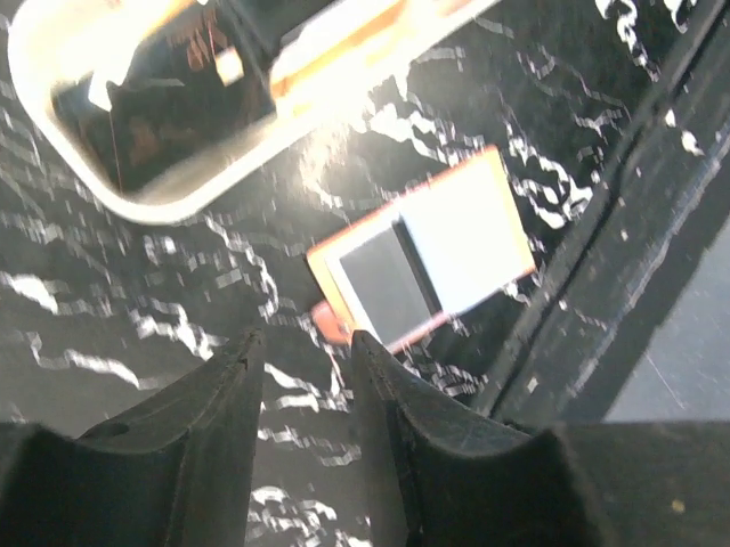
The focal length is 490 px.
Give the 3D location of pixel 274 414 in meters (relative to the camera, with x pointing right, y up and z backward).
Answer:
(-0.069, -0.107, -0.367)

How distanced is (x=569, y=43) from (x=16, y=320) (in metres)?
0.417

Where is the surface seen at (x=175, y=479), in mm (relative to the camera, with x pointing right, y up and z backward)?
(-21, -23, -52)

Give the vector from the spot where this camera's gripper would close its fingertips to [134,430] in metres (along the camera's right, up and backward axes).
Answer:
(-0.015, -0.004, 0.080)

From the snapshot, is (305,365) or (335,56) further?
(305,365)

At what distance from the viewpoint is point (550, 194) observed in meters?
0.400

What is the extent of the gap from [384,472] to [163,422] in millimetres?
36

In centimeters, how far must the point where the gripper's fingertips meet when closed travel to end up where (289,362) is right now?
21.9

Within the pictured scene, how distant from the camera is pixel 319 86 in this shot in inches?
10.84

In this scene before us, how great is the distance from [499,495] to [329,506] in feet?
1.354

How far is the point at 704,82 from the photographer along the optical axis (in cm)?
42.5

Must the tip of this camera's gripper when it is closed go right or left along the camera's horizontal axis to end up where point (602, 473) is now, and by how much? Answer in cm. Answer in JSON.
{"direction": "right", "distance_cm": 3.4}

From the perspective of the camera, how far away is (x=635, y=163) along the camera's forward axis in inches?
16.74

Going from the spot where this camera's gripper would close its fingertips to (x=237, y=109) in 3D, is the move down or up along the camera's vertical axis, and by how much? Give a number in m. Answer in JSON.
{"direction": "up", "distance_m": 0.097}

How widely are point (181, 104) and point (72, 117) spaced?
0.158ft

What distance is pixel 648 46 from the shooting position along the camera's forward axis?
39.3 centimetres

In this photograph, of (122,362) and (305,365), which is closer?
(122,362)

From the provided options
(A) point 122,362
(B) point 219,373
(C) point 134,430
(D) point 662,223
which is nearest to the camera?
(C) point 134,430

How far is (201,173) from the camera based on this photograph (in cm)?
23.2

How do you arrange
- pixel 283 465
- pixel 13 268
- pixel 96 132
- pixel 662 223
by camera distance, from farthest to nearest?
1. pixel 662 223
2. pixel 283 465
3. pixel 13 268
4. pixel 96 132

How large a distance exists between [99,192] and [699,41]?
0.451 metres

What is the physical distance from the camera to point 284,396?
14.40 inches

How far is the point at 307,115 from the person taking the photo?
0.256 m

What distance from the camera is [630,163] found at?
0.423 meters

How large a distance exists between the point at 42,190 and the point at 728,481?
0.320m

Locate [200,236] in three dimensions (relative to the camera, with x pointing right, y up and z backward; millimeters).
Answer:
(-107, 24, -309)
